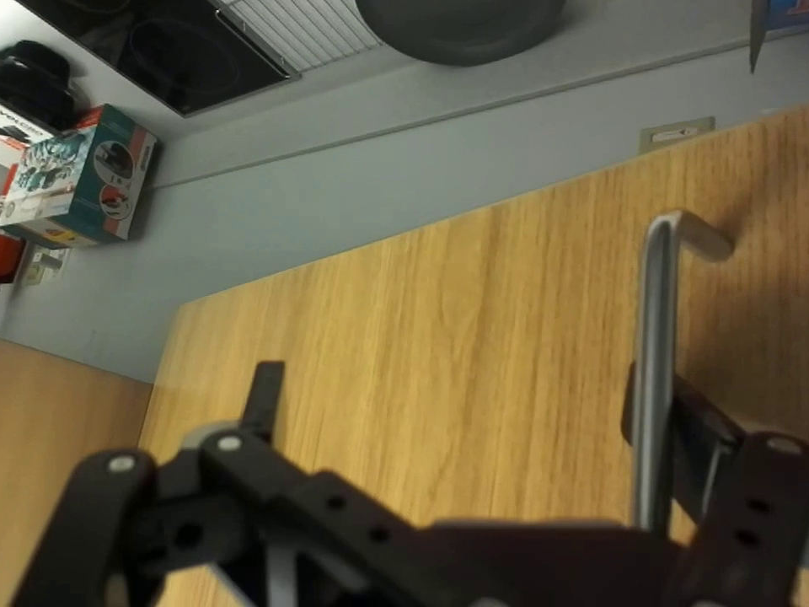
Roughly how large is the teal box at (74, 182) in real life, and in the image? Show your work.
Actual size ≈ 31.4 cm
Edges: (54, 247), (98, 107)
Apparent size = √((98 − 54)² + (247 − 107)²) = 147 px
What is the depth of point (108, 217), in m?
1.22
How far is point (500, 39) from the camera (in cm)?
83.5
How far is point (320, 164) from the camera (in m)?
1.03
